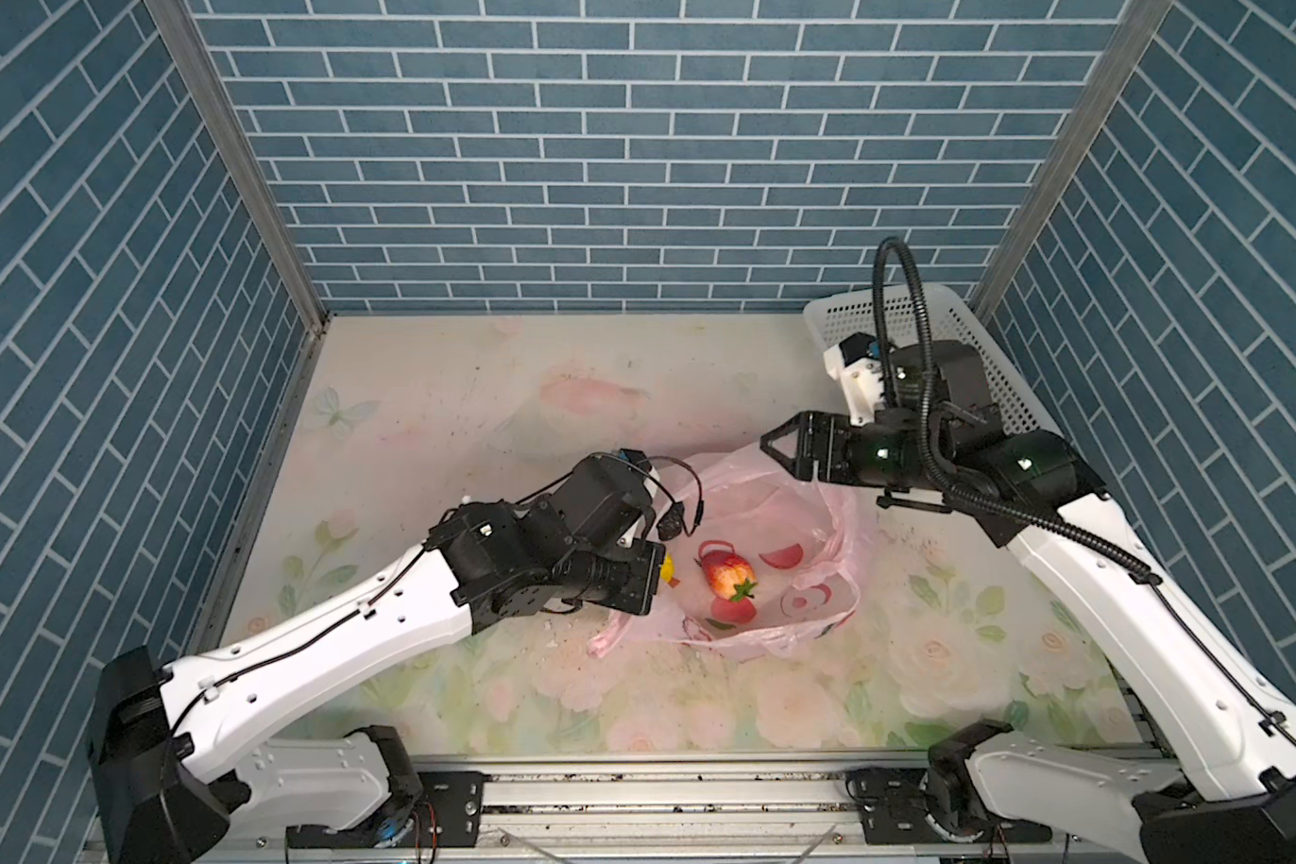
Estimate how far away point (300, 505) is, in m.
1.00
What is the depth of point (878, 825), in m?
0.74
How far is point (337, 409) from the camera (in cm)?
110.7
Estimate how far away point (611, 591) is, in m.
0.63
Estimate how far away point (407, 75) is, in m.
0.94
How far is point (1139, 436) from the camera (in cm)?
89.3
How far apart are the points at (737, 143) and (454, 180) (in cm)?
43.1
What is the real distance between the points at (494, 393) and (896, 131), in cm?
72.7
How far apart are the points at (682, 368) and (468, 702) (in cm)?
60.5
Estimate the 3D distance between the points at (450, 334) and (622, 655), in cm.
63.9
